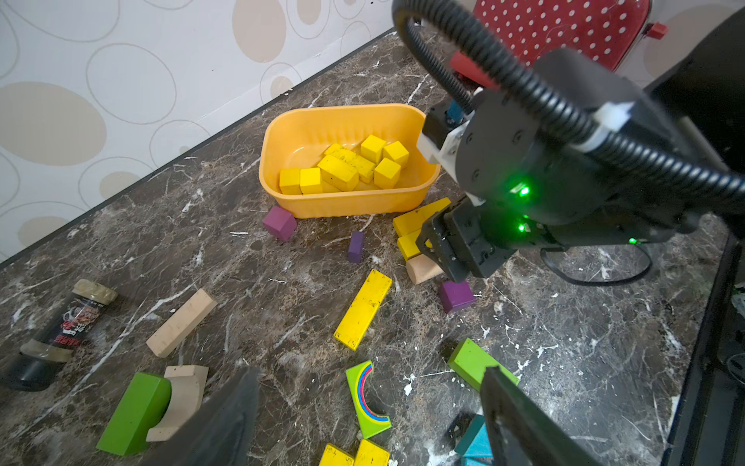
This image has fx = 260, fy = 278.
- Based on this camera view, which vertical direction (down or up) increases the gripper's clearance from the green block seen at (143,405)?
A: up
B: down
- A: up
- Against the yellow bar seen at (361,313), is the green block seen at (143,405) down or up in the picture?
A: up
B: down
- B: down
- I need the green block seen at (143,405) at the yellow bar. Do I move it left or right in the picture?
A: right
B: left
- A: right
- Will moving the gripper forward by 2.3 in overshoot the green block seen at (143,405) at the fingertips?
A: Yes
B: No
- B: No
